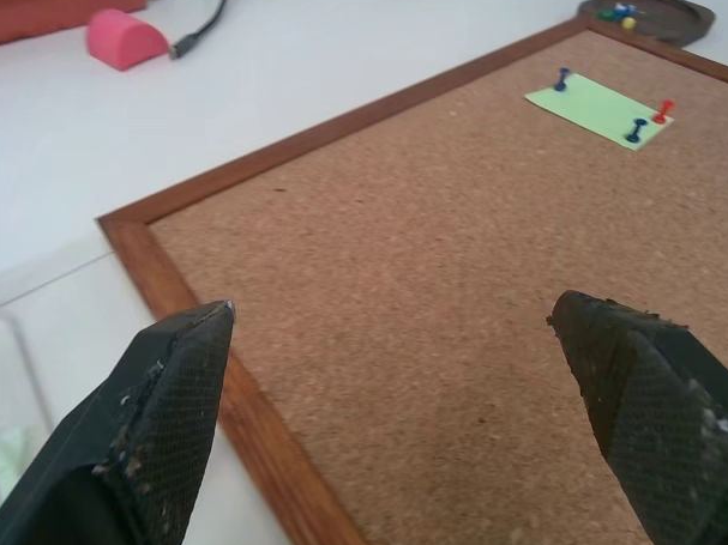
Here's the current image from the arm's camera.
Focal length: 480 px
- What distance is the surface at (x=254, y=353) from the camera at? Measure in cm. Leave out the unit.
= 18.0
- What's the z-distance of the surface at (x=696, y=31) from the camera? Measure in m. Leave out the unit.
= 0.367
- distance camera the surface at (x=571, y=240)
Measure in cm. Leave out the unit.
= 21.9
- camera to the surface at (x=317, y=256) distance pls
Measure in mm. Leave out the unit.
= 213
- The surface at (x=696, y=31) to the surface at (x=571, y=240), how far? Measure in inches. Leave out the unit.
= 11.0
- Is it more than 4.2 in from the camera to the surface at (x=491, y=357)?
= Yes.
